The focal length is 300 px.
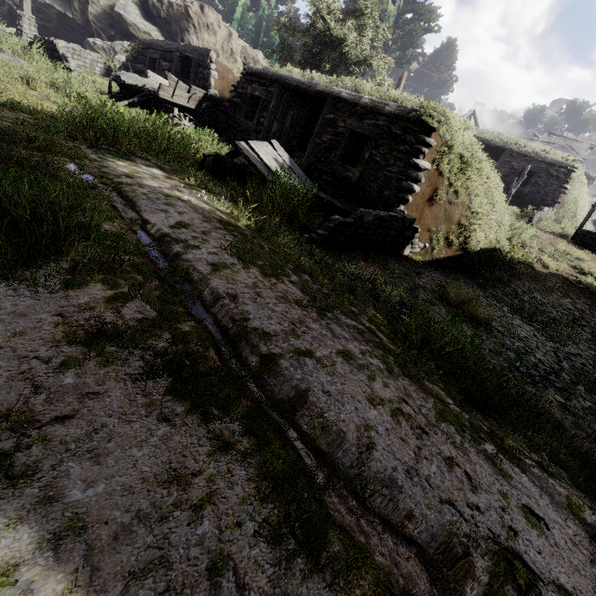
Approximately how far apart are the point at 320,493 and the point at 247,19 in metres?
41.0

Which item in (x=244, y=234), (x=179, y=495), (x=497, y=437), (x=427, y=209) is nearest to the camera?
(x=179, y=495)

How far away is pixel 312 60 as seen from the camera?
18.6m

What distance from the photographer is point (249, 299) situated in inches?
117

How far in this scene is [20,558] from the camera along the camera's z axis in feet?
3.37

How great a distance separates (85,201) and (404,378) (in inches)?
147

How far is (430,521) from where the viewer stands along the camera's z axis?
176 centimetres

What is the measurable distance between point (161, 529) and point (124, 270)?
6.76 feet

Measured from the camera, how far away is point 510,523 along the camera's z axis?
6.30 ft

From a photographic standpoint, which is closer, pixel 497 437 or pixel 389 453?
pixel 389 453

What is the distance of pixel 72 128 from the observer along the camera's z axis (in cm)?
498

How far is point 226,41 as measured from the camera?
20.0m

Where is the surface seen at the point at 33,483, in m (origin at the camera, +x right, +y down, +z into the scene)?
(-1.07, 0.75, 1.20)

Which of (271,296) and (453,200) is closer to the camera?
(271,296)

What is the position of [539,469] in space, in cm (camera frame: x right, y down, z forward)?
(196, 139, 242)

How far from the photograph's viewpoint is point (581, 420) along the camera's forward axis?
148 inches

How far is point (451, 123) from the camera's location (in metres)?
7.21

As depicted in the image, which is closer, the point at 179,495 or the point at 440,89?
the point at 179,495

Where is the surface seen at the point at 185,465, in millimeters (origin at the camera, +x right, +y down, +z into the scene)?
(-562, 838, 1493)

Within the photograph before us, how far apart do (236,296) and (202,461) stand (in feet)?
5.36

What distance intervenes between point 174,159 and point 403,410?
616 cm

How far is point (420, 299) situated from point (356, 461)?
366cm

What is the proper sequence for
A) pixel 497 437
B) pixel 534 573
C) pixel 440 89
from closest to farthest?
pixel 534 573 < pixel 497 437 < pixel 440 89
